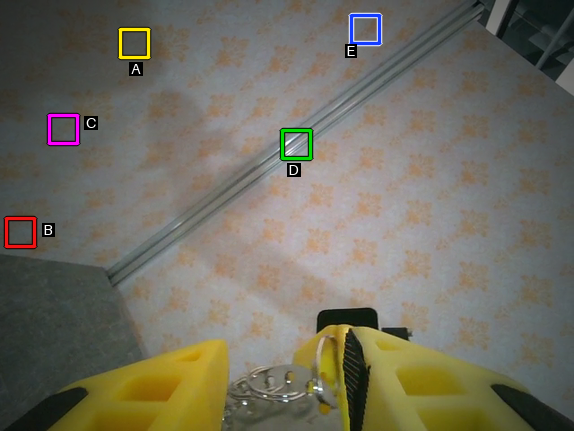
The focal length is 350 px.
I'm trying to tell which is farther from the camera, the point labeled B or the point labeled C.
The point labeled B.
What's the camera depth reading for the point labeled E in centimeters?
60.0 cm.
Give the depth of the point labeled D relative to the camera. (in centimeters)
73.8 cm.
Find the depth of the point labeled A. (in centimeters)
40.1 cm.
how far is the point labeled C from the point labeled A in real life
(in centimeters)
14.2 cm.
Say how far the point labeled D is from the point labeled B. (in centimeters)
50.7 cm.
